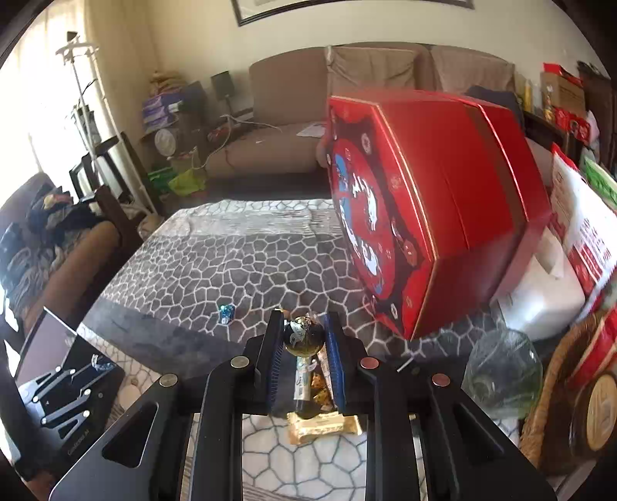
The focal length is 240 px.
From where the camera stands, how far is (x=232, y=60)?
1.28 m

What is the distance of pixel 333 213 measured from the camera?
0.50 m

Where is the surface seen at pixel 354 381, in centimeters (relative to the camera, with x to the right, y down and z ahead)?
(1.8, 4.3, 7.2)

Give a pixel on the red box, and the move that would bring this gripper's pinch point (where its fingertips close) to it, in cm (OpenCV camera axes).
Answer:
(443, 216), offset (8.2, -6.0, -0.8)

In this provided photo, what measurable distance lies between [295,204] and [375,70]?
1.06 meters

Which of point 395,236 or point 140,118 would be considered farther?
point 140,118

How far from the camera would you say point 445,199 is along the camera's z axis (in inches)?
4.80

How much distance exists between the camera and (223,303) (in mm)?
369

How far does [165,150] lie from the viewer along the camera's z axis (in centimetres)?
151.5

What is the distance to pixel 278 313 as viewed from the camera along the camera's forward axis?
116 millimetres

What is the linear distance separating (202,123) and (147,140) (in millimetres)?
504

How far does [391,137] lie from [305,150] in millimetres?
917

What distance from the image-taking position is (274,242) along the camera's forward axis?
0.46 m

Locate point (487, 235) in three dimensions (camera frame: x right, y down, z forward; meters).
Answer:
(0.122, -0.013, 0.122)

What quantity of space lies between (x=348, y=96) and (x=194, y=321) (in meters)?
0.38

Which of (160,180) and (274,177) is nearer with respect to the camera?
(274,177)

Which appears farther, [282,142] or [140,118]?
[140,118]

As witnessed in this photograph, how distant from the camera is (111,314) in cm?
39.7
